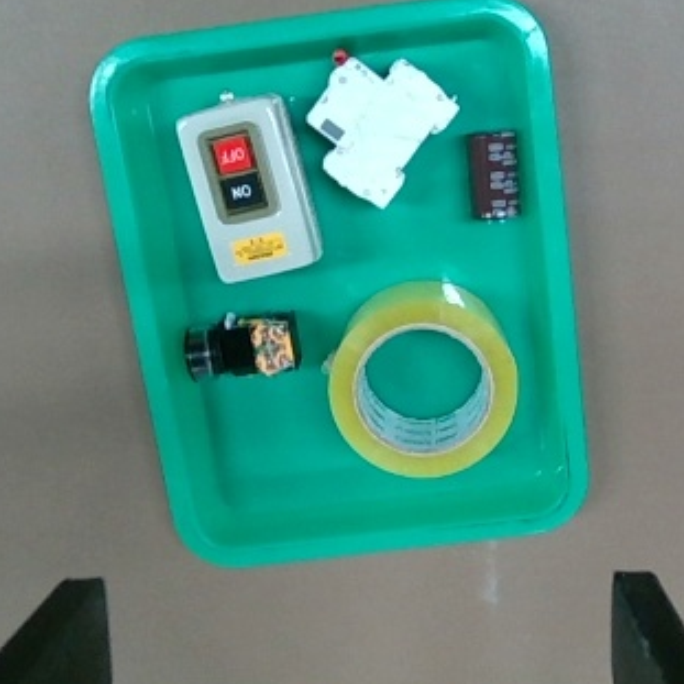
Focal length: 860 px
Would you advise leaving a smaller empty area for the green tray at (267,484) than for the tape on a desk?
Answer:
no
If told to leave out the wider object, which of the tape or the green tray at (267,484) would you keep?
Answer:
the tape
